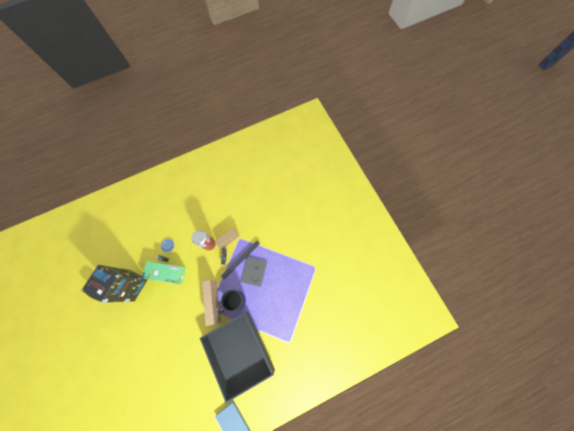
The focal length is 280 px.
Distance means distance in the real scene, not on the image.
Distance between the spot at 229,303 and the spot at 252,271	5.7 inches
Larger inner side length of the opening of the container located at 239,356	8.1 inches
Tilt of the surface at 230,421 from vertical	90°
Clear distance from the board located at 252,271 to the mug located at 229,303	1.2 inches
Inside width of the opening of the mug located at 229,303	2.6 inches
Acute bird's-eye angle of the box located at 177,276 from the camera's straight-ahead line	77°
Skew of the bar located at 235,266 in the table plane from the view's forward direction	48°
